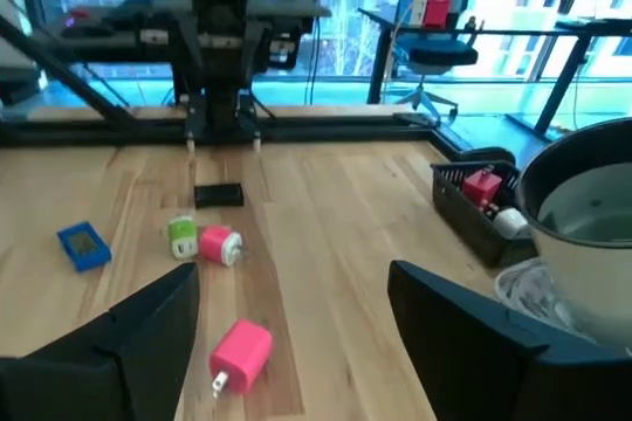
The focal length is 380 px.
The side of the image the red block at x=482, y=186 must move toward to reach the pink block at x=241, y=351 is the left.
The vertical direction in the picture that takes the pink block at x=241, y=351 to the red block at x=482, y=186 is up.
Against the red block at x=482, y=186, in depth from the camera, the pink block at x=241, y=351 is closer.
